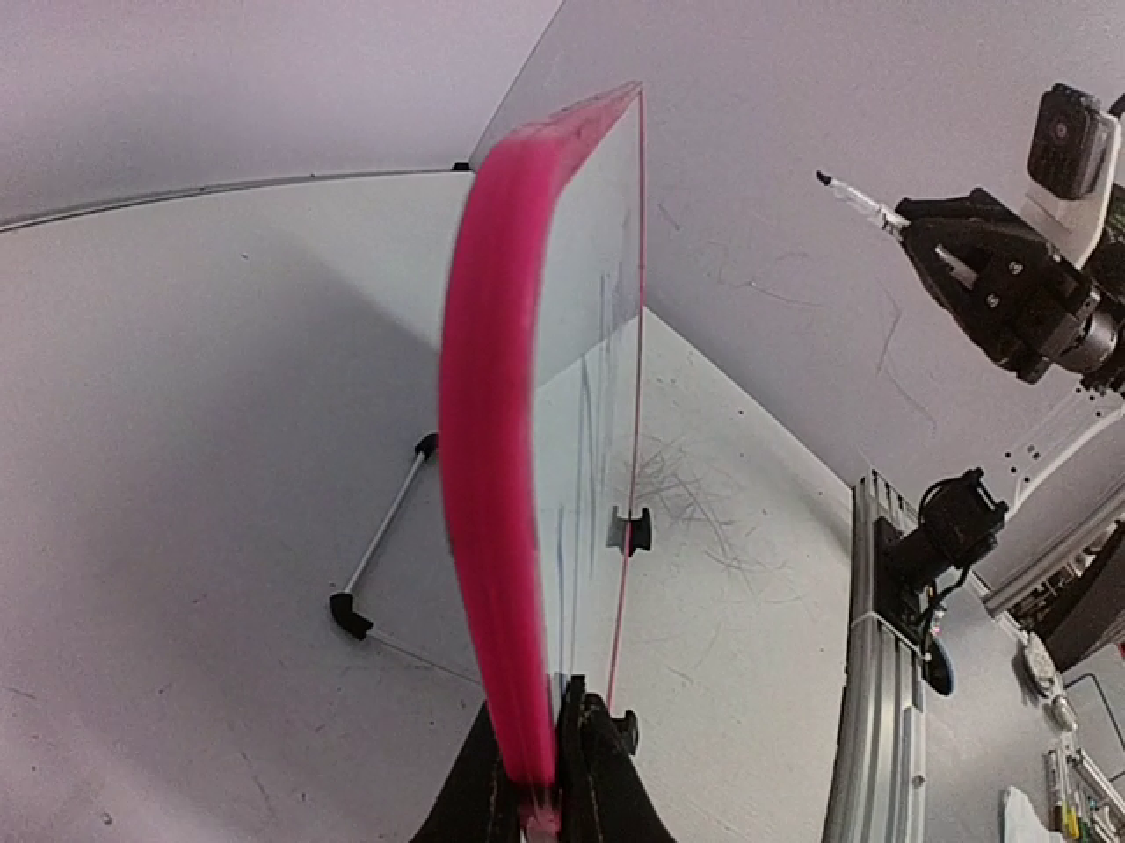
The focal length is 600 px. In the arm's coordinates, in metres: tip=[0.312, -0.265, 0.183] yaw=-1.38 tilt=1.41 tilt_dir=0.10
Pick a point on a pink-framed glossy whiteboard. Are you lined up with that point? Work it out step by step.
Pink-framed glossy whiteboard: pixel (529, 215)
Going straight down, the gripper lands: below the image
Gap right in the image ≈ -0.042 m
Gap up in the image ≈ 0.000 m
Image right, in the arm's axes = (cos(yaw), sin(yaw)) = (cos(-1.38), sin(-1.38)) = (0.190, -0.982)
Image up, in the arm's axes = (-sin(yaw), cos(yaw)) = (0.982, 0.190)
Move = gap right · image right + gap up · image up = -0.042 · (0.190, -0.982) + 0.000 · (0.982, 0.190) = (-0.008, 0.041) m
Goal = tip + move = (0.312, -0.265) + (-0.008, 0.041) = (0.304, -0.224) m
Distance to move = √((-0.008)² + 0.041²) = 0.042 m
Lined up (within 0.02 m)? 0.042 ≥ 0.02, so no
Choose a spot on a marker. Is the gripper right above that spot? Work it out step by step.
Marker: pixel (881, 215)
Going straight down, the gripper lands: below the image
Gap right in the image ≈ 0.111 m
Gap up in the image ≈ 0.185 m
Image right, in the arm's axes = (cos(yaw), sin(yaw)) = (cos(-1.38), sin(-1.38)) = (0.190, -0.982)
Image up, in the arm's axes = (-sin(yaw), cos(yaw)) = (0.982, 0.190)
Move = gap right · image right + gap up · image up = 0.111 · (0.190, -0.982) + 0.185 · (0.982, 0.190) = (0.203, -0.074) m
Goal = tip + move = (0.312, -0.265) + (0.203, -0.074) = (0.515, -0.339) m
Distance to move = √(0.203² + (-0.074)²) = 0.216 m
Lined up (within 0.02 m)? 0.216 ≥ 0.02, so no
